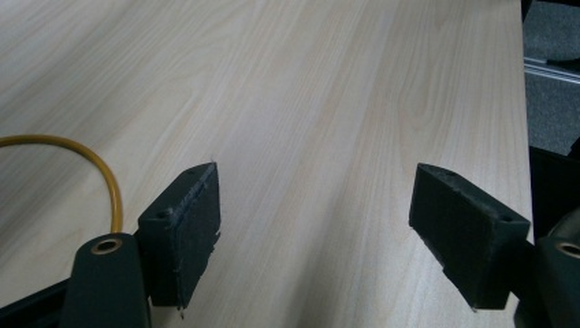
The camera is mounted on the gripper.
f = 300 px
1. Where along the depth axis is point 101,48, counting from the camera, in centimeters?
24.9 centimeters.
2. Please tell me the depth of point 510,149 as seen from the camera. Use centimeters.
19.1 centimeters.
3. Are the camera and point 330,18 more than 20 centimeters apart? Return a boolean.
True
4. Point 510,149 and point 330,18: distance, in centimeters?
17.7 centimeters.
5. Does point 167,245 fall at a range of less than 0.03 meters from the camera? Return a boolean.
False
